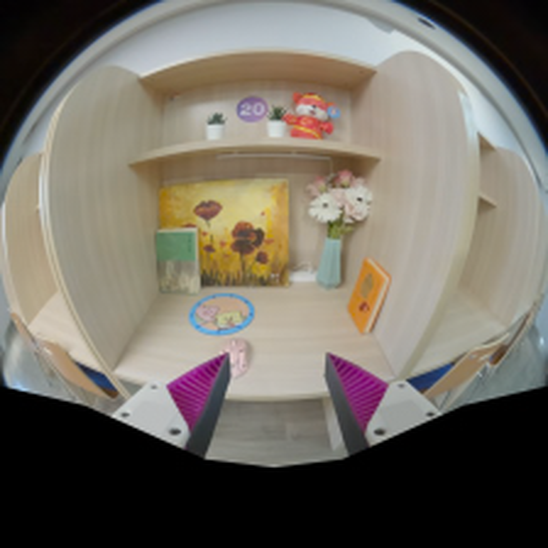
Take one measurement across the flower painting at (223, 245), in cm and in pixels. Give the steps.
Physical size ≈ 38.4 cm
Endpoints: (223, 182), (223, 285)
Size in the image = 285 - 182 = 103 px
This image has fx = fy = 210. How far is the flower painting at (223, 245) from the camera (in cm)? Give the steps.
Depth = focal length × physical size / size in the image = 210 × 38.4 / 103 = 78.3 cm
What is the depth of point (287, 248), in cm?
77.1
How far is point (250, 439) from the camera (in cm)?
88.8
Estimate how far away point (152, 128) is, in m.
0.54
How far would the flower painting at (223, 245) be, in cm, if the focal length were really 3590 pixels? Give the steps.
Depth = focal length × physical size / size in the image = 3590 × 38.4 / 103 = 1338.4 cm
